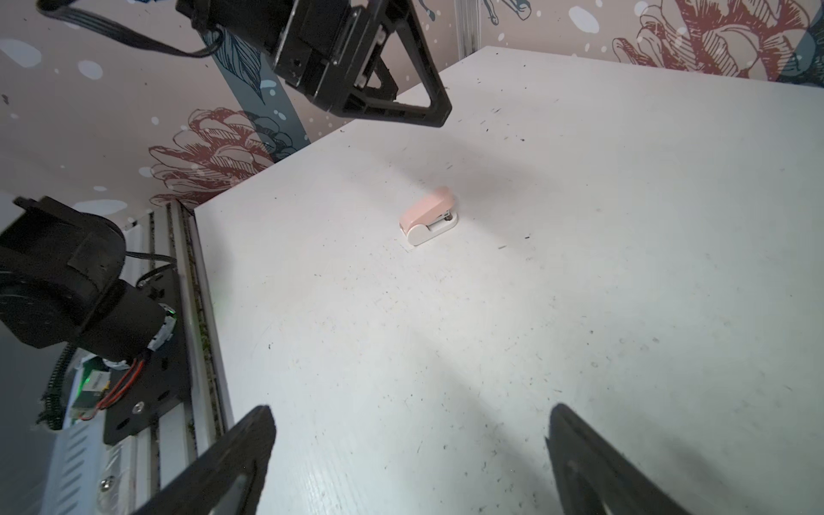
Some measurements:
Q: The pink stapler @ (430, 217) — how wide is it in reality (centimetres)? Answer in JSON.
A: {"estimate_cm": 4.1}
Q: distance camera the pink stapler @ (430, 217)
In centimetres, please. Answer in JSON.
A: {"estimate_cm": 31.4}
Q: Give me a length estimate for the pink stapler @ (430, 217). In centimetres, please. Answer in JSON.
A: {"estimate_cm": 6.3}
